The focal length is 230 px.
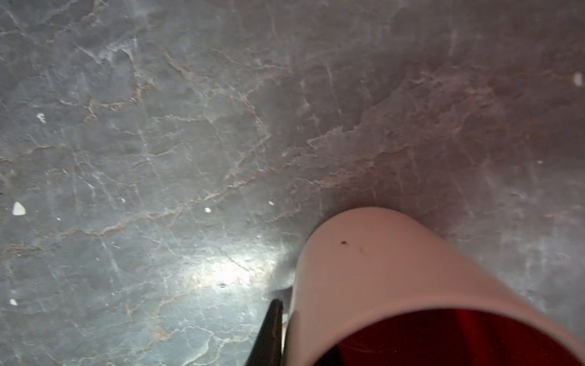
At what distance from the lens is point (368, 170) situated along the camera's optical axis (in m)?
0.130

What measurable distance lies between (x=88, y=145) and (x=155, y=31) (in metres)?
0.076

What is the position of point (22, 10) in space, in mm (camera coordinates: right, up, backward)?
(-154, 92, -131)

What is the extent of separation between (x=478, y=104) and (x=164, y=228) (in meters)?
0.188

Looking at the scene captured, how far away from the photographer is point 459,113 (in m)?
0.122

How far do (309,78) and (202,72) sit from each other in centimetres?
5.9

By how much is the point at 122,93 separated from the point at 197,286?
0.117 meters

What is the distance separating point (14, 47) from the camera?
0.441 ft

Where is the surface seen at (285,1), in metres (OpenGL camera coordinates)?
(-0.004, 0.088, -0.120)

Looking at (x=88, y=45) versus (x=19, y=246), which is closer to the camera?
(x=88, y=45)

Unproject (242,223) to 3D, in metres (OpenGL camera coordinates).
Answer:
(-0.030, -0.023, -0.140)

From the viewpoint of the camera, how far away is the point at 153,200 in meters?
0.142

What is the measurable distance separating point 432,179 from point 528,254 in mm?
67

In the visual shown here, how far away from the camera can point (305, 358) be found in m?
0.061

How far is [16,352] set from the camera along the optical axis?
16.8 centimetres

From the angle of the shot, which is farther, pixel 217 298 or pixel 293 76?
pixel 217 298

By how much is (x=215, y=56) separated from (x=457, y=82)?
0.421 feet

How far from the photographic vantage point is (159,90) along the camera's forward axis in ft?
0.433

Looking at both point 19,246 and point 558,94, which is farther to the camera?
point 19,246

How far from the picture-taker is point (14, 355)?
0.169 m

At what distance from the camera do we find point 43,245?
15.3cm
